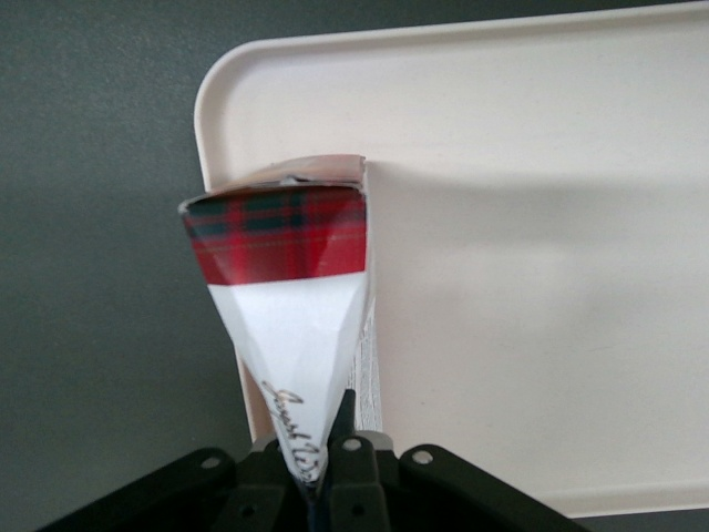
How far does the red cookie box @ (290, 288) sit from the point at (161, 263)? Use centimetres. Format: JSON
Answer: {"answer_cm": 15.7}
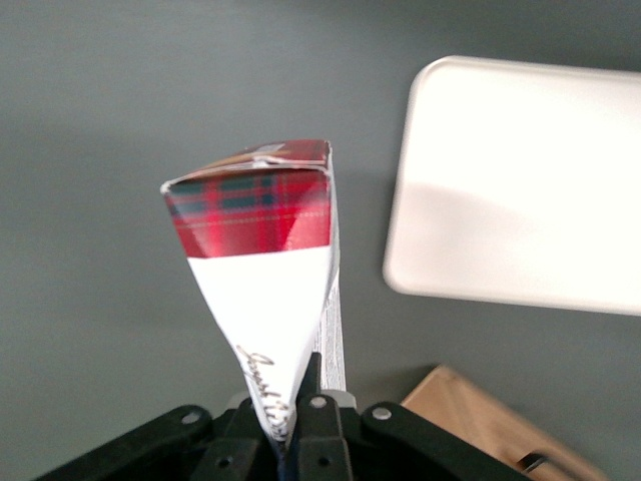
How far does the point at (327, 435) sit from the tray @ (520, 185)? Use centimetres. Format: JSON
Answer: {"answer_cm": 42.1}
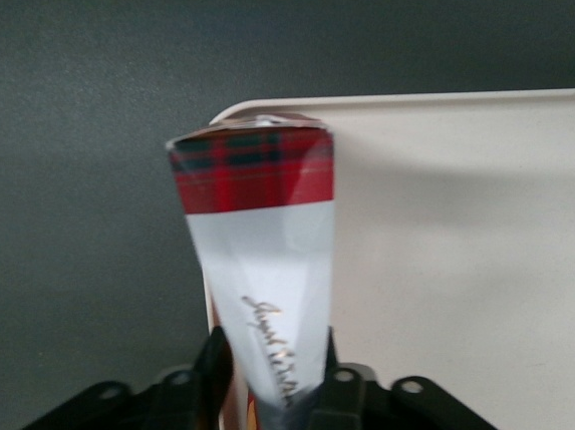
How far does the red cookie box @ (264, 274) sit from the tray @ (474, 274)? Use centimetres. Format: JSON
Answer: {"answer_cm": 15.4}
